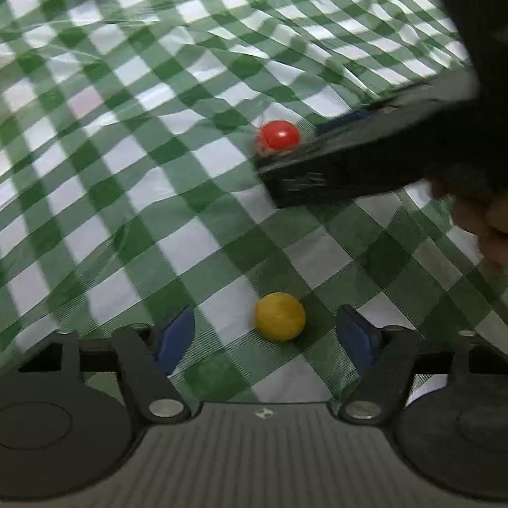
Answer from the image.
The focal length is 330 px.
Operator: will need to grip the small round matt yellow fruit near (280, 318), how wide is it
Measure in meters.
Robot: Around 0.027 m.
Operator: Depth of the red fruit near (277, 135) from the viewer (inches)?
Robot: Around 9.5 in.
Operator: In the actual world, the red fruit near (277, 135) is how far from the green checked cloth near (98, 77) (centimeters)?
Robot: Around 23.1 cm.
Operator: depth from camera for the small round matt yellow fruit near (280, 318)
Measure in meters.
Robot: Around 0.168 m.
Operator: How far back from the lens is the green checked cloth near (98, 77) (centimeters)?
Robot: Around 31.0 cm.
